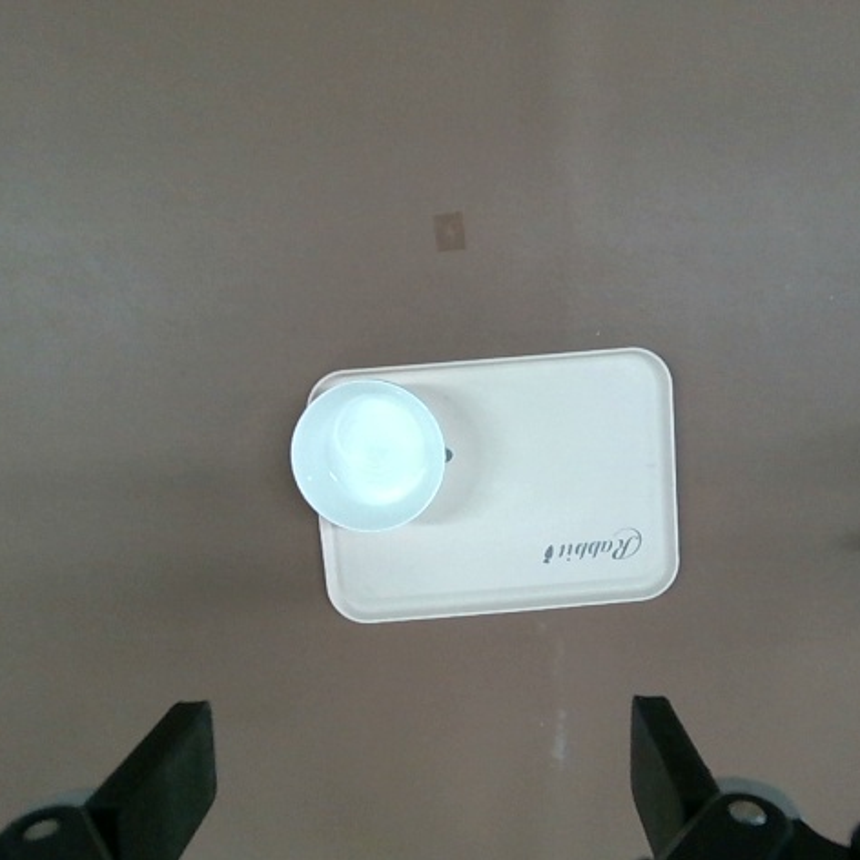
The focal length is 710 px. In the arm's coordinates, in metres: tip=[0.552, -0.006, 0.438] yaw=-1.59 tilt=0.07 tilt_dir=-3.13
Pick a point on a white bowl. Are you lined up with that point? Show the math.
White bowl: at (368, 441)
Where the gripper would land: (457, 437)
Gap right in the image ≈ -0.073 m
Gap up in the image ≈ 0.001 m
Image right, in the arm's axes = (cos(yaw), sin(yaw)) = (cos(-1.59), sin(-1.59)) = (-0.019, -1.000)
Image up, in the arm's axes = (-sin(yaw), cos(yaw)) = (1.000, -0.019)
Move = gap right · image right + gap up · image up = -0.073 · (-0.019, -1.000) + 0.001 · (1.000, -0.019) = (0.002, 0.073) m
New position = tip + move = (0.552, -0.006) + (0.002, 0.073) = (0.554, 0.067) m
Distance to move = √(0.002² + 0.073²) = 0.073 m
Lined up (within 0.02 m)? 0.073 ≥ 0.02, so no
